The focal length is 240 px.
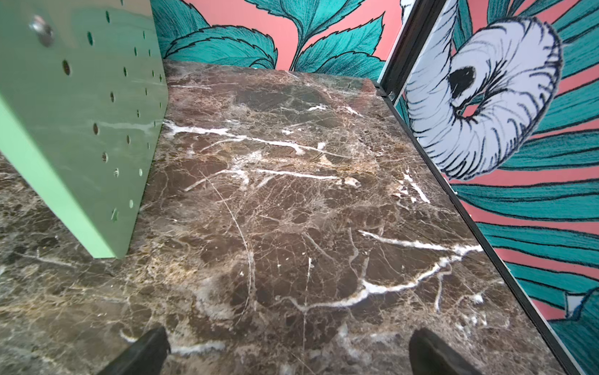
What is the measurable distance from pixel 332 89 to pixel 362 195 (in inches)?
7.45

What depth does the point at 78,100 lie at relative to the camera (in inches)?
4.38

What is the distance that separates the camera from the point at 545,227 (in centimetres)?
25.3

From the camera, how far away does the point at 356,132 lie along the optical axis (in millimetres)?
312

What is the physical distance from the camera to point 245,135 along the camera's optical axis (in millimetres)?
267

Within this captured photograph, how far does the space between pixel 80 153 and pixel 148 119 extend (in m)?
0.11

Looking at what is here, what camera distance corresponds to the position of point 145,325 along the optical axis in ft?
0.45

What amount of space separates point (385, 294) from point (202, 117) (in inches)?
9.66

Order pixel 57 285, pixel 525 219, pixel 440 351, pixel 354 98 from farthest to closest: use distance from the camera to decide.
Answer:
pixel 354 98 > pixel 525 219 > pixel 57 285 > pixel 440 351

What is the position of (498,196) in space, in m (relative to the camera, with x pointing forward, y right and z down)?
(0.297, 0.232, 0.011)

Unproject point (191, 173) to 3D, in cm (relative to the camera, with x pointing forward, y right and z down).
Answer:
(21.8, -9.9, -1.1)

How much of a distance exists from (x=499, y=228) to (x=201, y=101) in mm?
379

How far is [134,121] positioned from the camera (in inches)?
7.02

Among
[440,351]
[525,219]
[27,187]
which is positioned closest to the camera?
[440,351]

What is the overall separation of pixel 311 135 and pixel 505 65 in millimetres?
231

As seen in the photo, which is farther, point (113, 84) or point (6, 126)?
point (113, 84)

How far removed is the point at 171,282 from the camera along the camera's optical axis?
0.511 feet

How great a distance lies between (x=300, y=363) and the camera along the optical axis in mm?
142

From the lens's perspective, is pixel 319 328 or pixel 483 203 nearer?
pixel 319 328

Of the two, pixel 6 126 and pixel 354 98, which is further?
pixel 354 98

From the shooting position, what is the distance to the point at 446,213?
0.819 ft

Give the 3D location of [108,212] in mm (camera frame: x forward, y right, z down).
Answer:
(137, -113, 14)

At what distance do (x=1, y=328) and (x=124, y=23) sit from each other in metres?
0.19
